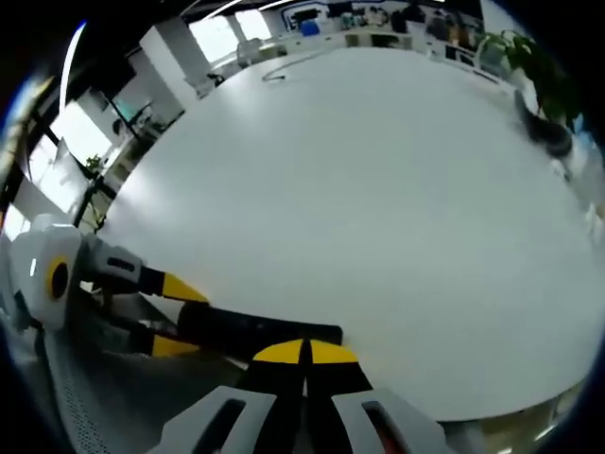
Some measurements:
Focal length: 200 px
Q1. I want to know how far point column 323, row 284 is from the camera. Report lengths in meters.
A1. 0.152

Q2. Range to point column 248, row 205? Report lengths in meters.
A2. 0.211

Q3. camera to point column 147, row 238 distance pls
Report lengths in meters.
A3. 0.248

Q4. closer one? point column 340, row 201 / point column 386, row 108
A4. point column 340, row 201

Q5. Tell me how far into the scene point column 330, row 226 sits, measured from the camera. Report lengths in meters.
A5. 0.173

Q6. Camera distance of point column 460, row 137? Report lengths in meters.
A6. 0.183

